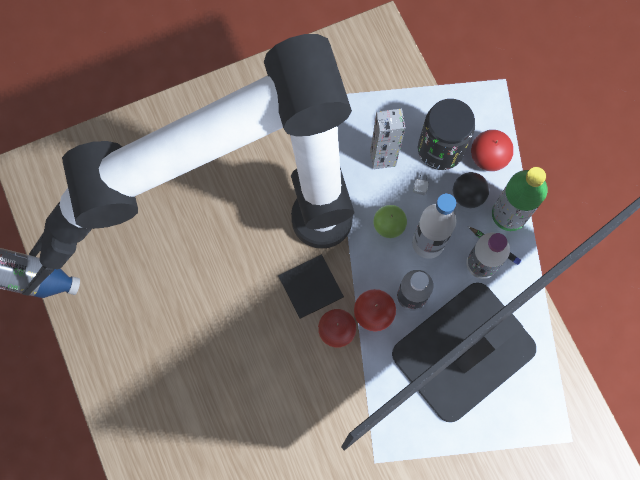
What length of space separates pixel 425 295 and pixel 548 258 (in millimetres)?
993

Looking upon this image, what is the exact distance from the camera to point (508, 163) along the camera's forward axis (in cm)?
156.4

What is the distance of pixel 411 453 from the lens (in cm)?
145.5

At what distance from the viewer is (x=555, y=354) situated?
1504mm

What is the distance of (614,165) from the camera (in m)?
2.405

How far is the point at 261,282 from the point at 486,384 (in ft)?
1.444

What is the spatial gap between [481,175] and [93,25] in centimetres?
147.9

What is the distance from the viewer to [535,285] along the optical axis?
104.8 cm

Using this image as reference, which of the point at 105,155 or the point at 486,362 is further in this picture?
the point at 486,362

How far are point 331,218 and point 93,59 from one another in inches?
53.92

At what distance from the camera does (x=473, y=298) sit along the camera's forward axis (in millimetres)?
1522

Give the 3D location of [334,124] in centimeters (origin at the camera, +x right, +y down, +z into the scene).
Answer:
(1.8, -14.4, 105.1)

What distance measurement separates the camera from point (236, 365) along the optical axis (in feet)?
4.912

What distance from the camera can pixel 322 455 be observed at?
4.770 feet

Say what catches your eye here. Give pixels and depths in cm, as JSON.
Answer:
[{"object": "bottle", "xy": [435, 227], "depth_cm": 140.2}, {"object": "jar", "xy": [446, 134], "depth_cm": 147.5}]

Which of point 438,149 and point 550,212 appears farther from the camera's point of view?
point 550,212

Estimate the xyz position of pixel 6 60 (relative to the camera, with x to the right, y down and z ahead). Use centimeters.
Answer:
(-92.7, -53.1, 249.2)

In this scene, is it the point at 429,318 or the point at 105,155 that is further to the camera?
the point at 429,318
